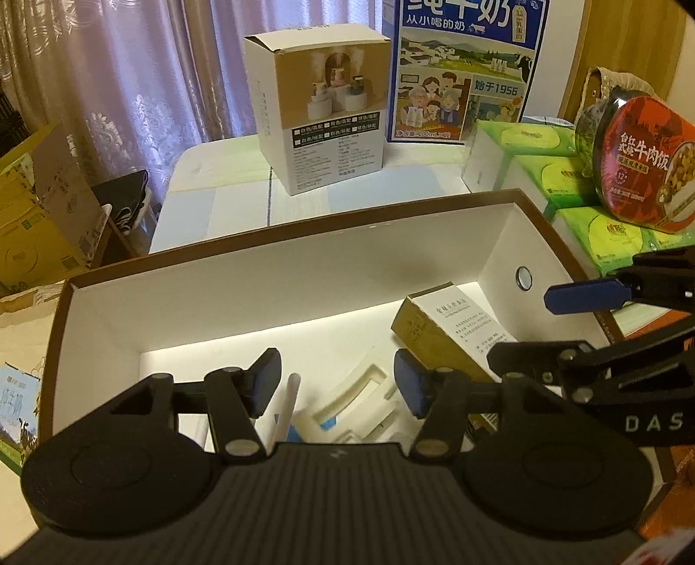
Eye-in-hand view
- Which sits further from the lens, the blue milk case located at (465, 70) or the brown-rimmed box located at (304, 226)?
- the blue milk case
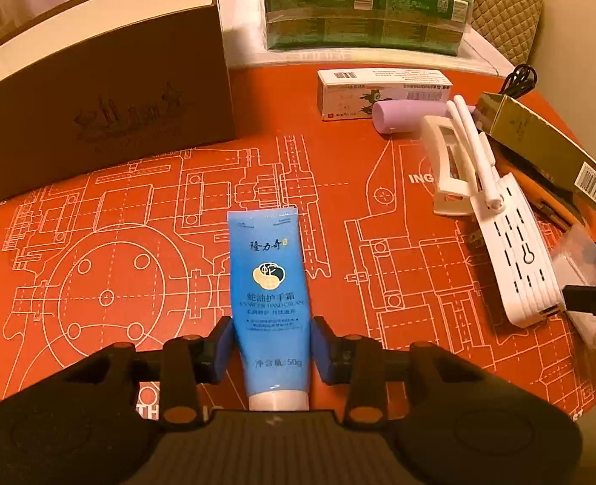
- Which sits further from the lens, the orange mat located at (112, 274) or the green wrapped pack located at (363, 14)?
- the green wrapped pack
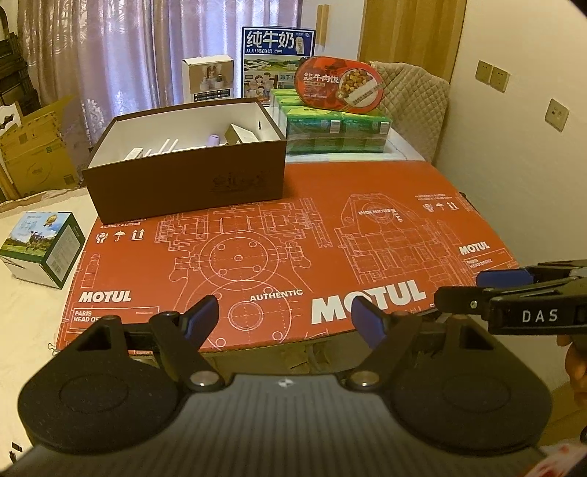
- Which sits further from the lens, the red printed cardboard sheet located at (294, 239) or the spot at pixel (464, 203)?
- the spot at pixel (464, 203)
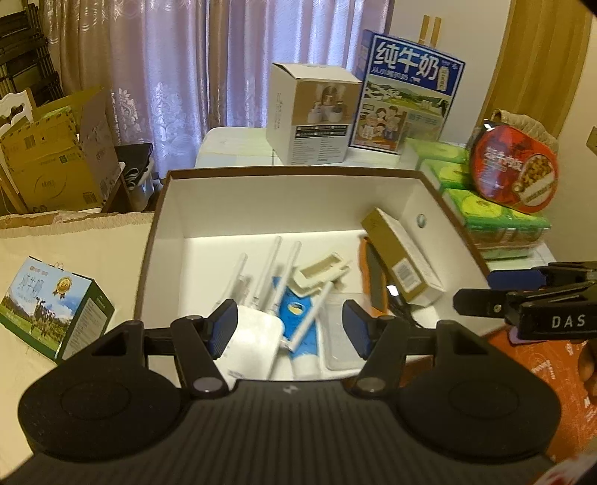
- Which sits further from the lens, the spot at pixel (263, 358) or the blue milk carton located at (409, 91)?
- the blue milk carton located at (409, 91)
